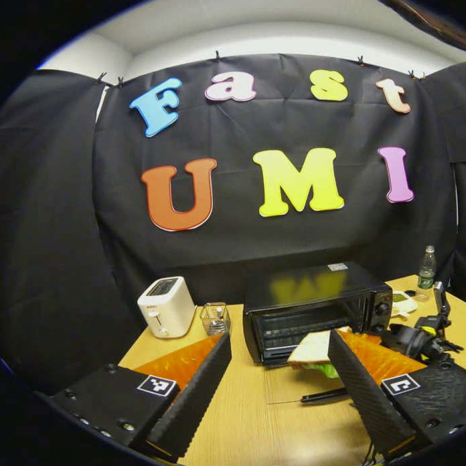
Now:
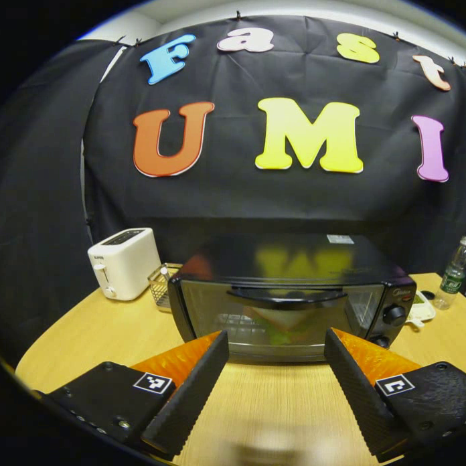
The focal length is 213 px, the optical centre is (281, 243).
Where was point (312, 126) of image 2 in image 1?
[299, 174]
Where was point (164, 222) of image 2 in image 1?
[189, 270]
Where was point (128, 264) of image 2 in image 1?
[176, 309]
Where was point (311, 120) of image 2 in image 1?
[298, 169]
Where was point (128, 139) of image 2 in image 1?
[139, 195]
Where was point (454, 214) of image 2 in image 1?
[423, 224]
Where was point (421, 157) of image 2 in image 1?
[389, 184]
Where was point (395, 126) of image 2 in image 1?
[365, 161]
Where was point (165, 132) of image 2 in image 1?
[176, 189]
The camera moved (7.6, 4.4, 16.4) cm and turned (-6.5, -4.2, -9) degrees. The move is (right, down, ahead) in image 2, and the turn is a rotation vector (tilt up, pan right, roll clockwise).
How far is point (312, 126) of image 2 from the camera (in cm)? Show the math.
In image 1: (299, 174)
Lens distortion: too large to triangulate
Depth ~ 53.5 cm
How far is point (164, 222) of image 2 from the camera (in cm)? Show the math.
In image 1: (189, 270)
Lens distortion: too large to triangulate
Depth ~ 58.5 cm
